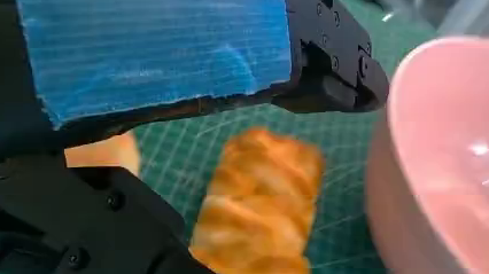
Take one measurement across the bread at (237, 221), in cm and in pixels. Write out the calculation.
True size ≈ 5.5 cm
Edge pixels: (200, 209), (307, 245)
Apparent size = sqrt((307 - 200)^2 + (245 - 209)^2) = 113 px
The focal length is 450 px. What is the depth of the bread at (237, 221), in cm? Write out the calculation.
Distance = focal length * true size / apparent size = 450 * 5.5 / 113 = 21.9 cm
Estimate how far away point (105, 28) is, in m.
0.058
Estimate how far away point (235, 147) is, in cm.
24.2
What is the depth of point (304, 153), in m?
0.249
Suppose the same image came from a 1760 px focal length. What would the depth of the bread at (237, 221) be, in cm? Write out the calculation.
Distance = focal length * true size / apparent size = 1760 * 5.5 / 113 = 85.7 cm
